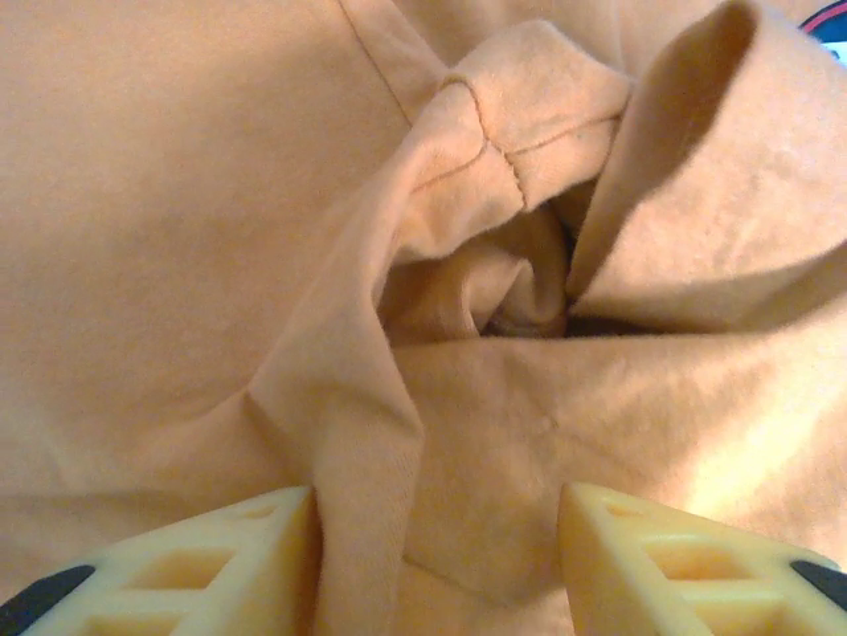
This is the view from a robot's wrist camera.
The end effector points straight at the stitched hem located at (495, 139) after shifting 0.3 in right and 2.4 in up.
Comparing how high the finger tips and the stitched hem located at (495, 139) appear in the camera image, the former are lower.
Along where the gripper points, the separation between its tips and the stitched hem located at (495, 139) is 0.7 in.
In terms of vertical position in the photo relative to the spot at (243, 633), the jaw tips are further up.
